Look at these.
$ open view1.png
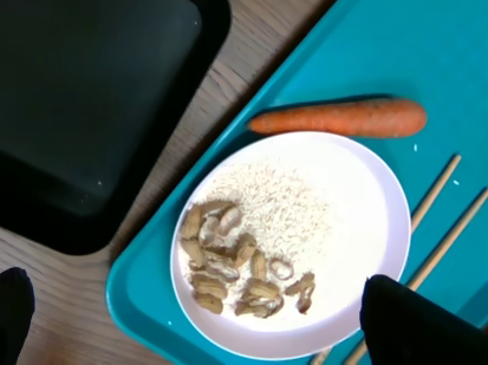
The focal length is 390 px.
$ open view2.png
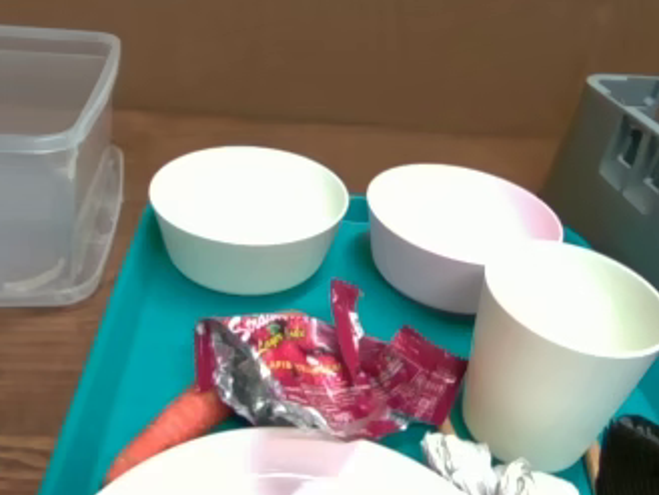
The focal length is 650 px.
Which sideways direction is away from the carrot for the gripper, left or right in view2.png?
Right.
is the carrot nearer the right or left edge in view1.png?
Right.
